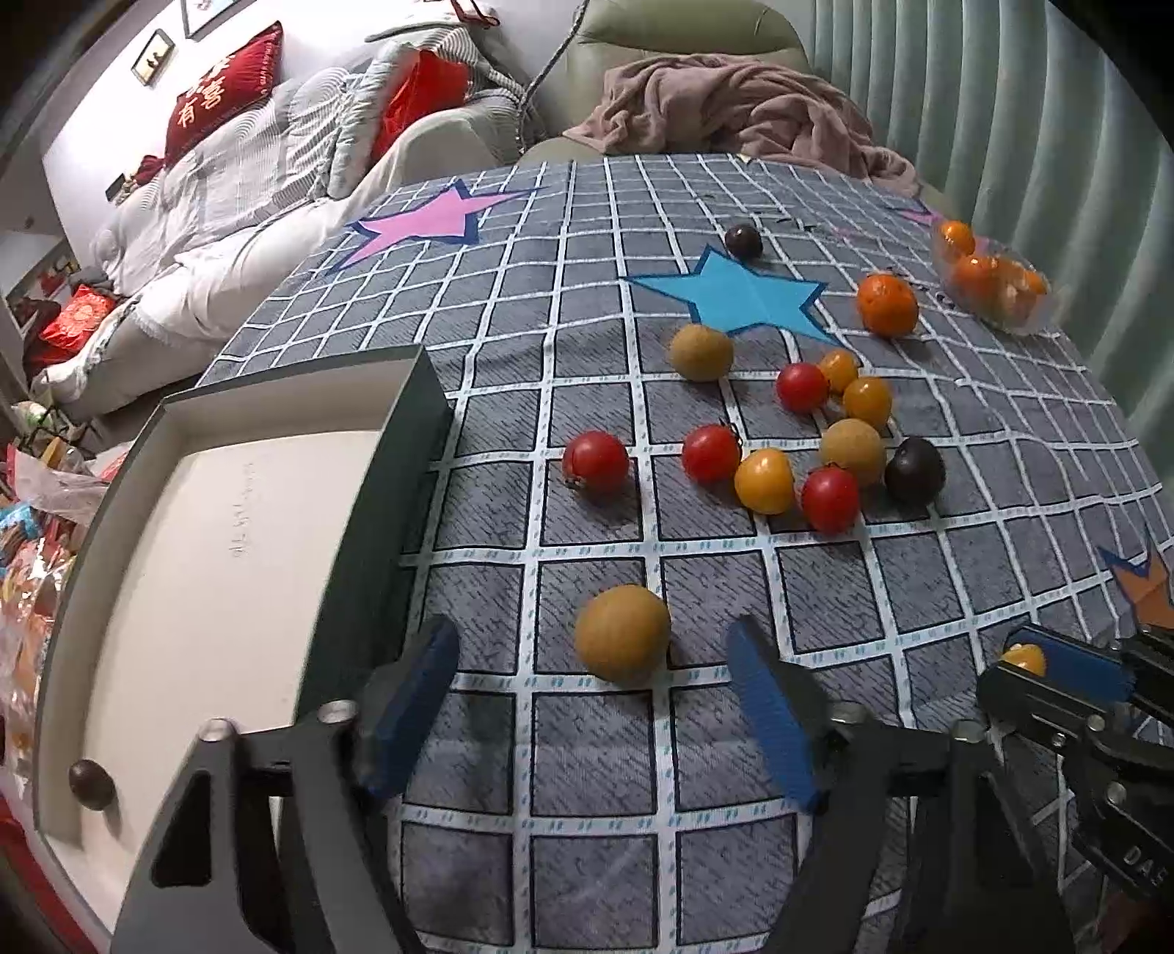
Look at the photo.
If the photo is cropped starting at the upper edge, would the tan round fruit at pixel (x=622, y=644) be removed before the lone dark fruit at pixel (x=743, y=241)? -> no
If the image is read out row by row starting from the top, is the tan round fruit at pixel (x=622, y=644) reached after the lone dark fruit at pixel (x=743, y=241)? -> yes
